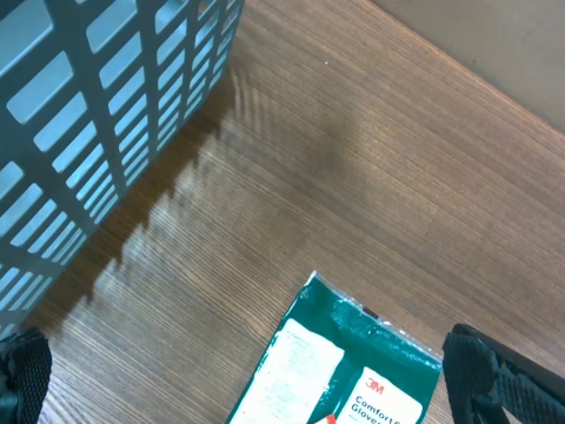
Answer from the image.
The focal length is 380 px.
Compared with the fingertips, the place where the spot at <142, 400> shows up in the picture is lower.
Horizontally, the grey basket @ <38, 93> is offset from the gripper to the left.
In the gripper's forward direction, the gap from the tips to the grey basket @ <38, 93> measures 2.4 in.
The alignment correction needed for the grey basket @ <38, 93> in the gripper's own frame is 2.8 in left and 2.1 in up.
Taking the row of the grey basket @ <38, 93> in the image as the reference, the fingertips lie below it.
